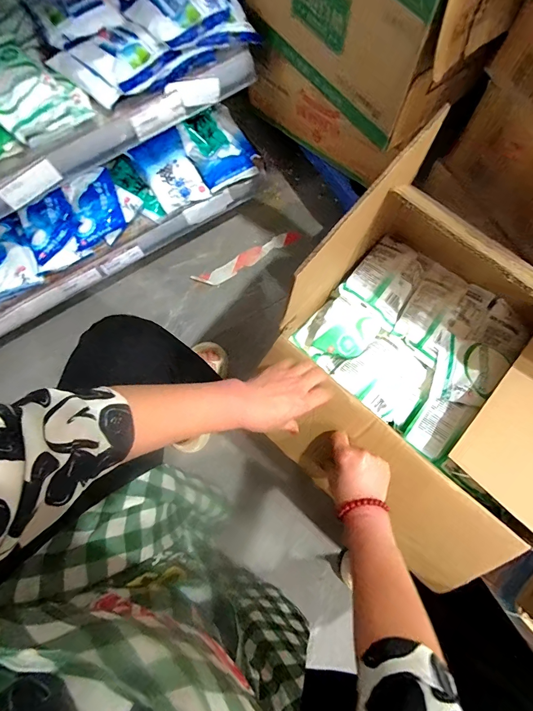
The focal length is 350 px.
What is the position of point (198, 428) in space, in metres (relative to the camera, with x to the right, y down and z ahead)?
(-0.068, 0.073, 0.356)

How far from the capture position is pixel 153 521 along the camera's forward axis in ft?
1.32

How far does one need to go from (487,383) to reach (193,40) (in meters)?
0.69

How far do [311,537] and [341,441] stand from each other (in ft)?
1.26

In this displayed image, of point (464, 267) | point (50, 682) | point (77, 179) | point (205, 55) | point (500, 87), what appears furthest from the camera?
point (77, 179)

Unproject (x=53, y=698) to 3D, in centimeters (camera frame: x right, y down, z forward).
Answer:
(-9.8, 15.8, 16.4)

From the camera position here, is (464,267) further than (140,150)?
No

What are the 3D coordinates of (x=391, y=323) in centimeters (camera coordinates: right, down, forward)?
(20.7, -5.2, 58.7)

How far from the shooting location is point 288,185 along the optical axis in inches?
35.42

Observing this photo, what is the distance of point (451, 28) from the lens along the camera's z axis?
1.290 ft

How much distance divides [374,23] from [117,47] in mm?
366

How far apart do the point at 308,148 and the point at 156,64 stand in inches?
13.70

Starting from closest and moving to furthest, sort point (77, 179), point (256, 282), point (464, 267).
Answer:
point (464, 267) < point (77, 179) < point (256, 282)

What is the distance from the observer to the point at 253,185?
0.78 metres

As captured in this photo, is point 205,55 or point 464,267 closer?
point 464,267

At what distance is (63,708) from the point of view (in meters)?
0.16

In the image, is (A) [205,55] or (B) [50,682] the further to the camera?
(A) [205,55]

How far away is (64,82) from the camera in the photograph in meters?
0.54

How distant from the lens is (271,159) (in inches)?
36.77

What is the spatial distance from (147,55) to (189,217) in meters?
0.28

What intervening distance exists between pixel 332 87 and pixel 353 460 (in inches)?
22.78

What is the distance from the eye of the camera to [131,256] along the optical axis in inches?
29.96

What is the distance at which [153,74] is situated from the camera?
54.3 centimetres
